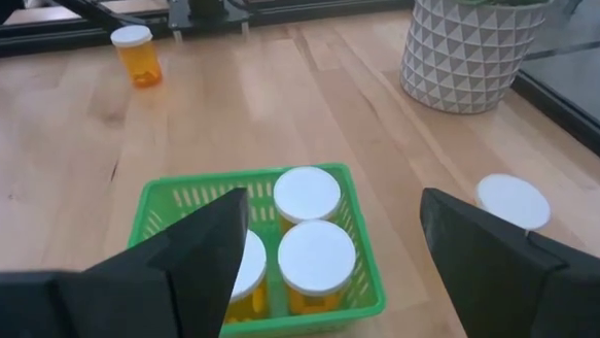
(1) If this photo were mirrored left to right, would the part of the basket near <174, 195> end up on the right half?
Solution: Yes
(2) To find the basket near <174, 195> in a copy of this photo rotated 180 degrees, should you look on the right or left?
Solution: Right
